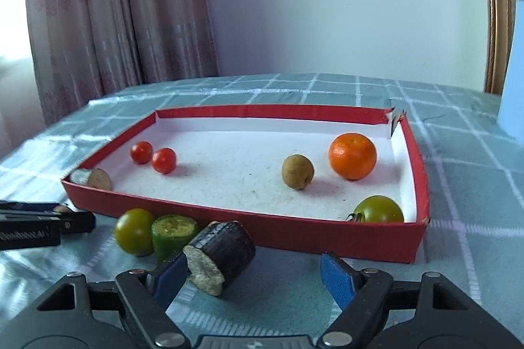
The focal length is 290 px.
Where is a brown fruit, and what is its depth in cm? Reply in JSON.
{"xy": [298, 170], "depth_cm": 23.1}
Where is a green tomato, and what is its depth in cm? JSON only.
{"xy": [133, 227], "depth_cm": 18.6}
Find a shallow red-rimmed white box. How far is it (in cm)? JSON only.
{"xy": [230, 150], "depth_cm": 31.7}
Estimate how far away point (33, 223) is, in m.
0.146
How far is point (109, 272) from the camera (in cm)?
18.5
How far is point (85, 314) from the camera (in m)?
0.059
